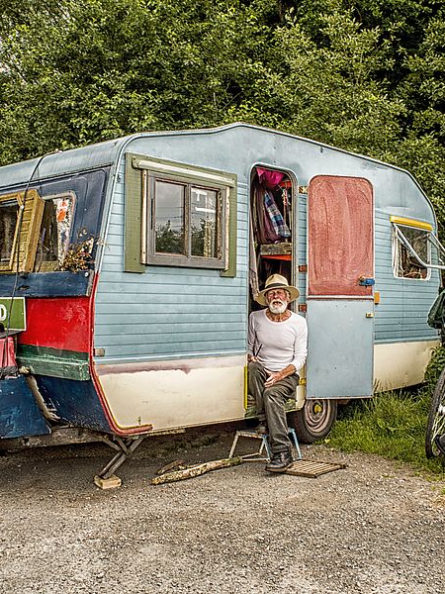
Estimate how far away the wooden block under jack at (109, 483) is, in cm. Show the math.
Edge pixels: (93, 482), (122, 481)
Physical size ≈ 22.0 cm
Size in pixels = √((122 - 93)² + (482 - 481)²) = 29 px
Focal length ≈ 770 px
Depth = focal length · physical size / size in pixels = 770 · 22.0 / 29 = 584.1 cm
